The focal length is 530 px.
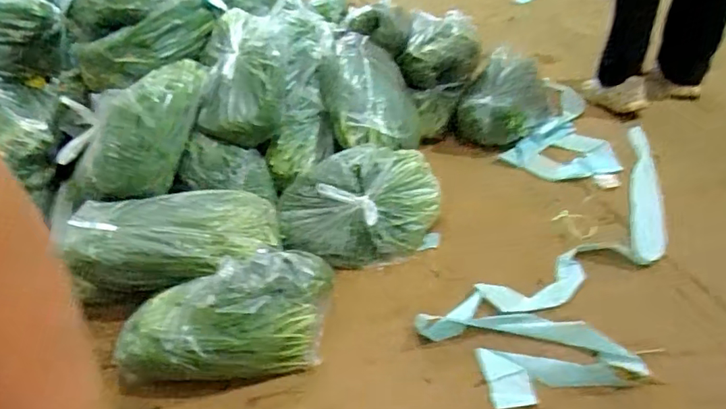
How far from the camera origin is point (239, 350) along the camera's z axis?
979mm

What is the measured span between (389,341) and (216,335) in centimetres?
33.8

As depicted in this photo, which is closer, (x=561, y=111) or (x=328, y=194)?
(x=328, y=194)

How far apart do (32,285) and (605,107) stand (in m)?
1.640

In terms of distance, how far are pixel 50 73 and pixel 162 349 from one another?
102.1cm

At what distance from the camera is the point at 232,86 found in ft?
4.299

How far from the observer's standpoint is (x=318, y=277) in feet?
3.487

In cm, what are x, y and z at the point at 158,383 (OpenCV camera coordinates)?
(-38.1, 33.2, 98.7)

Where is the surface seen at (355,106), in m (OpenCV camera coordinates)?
(-0.019, -0.256, 1.395)

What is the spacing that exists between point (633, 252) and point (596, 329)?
22.3 cm

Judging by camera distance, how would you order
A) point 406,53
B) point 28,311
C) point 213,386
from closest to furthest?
point 28,311 → point 213,386 → point 406,53

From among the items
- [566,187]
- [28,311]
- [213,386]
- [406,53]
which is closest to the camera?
[28,311]

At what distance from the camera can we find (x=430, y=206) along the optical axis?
4.200ft

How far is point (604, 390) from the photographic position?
2.979ft

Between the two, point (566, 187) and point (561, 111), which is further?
point (561, 111)

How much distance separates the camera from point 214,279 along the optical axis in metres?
1.014

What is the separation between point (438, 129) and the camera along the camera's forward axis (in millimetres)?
1595

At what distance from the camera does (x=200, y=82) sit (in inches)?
53.37

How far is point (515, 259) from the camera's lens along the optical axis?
1.185 meters

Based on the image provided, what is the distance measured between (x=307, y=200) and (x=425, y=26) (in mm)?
763

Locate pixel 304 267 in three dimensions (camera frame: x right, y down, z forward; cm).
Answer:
(-11.6, 12.6, 105.6)

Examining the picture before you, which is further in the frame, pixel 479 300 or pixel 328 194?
pixel 328 194

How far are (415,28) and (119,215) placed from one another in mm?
1039
